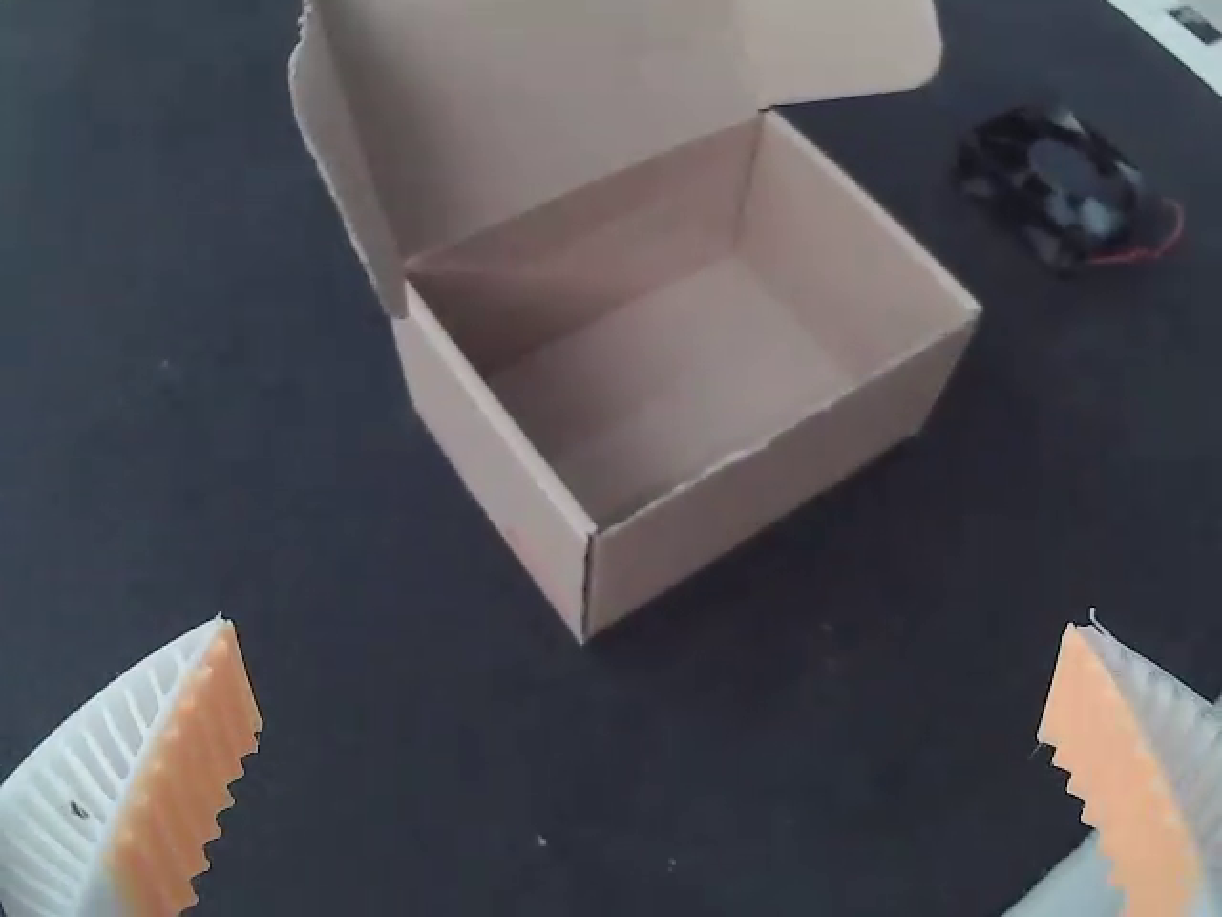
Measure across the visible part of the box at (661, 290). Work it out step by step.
True span ≈ 19.8 cm
Edges: (394, 328), (927, 254)
Span in the image = √((927 − 394)² + (328 − 254)²) = 538 px
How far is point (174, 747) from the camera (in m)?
0.10
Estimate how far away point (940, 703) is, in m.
0.39
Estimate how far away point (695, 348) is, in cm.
45.3
